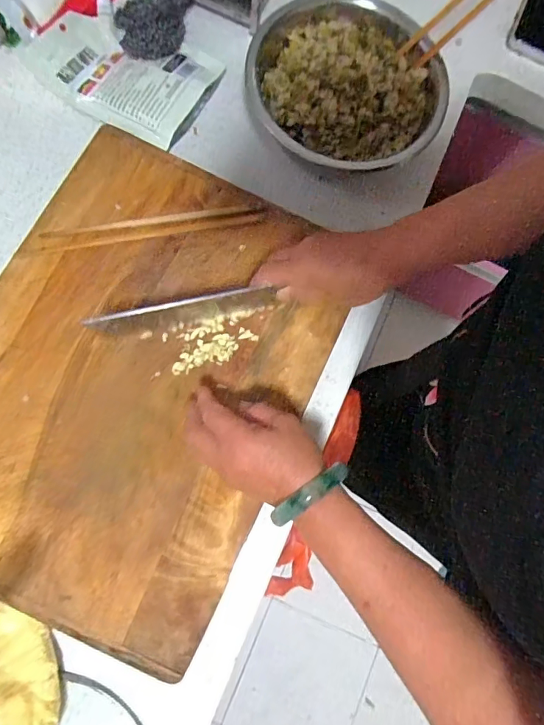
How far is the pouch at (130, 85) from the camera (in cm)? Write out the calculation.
Edges: (21, 44), (182, 135)
True size ≈ 21.9 cm
Apparent size = √((182 - 21)² + (135 - 44)²) = 185 px
Focal length ≈ 450 px
Depth = focal length × true size / apparent size = 450 × 21.9 / 185 = 53.3 cm
